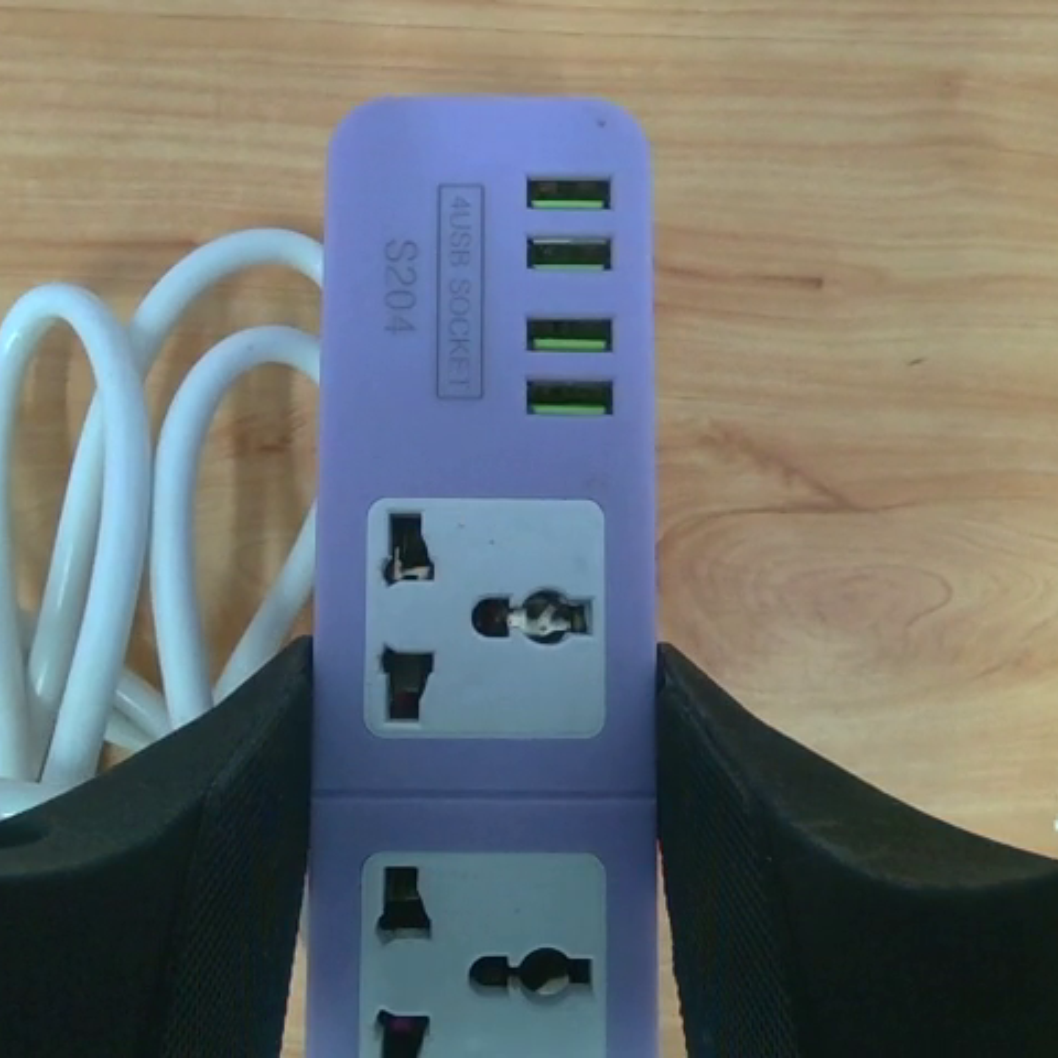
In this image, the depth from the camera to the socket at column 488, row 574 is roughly 12.6 cm.
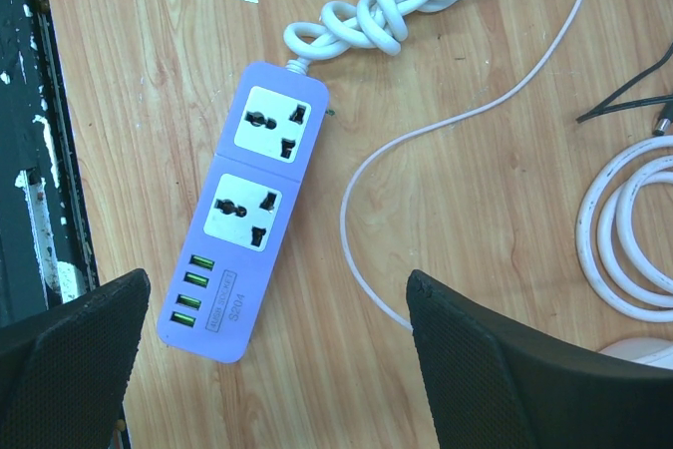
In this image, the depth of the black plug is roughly 26.3 cm.
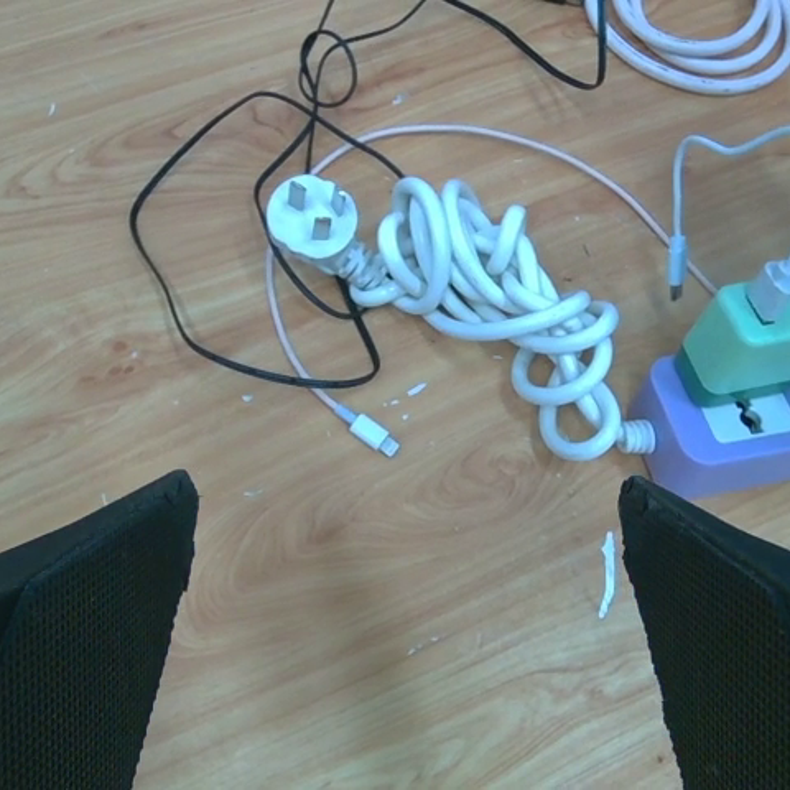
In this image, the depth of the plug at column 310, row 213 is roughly 27.2 cm.
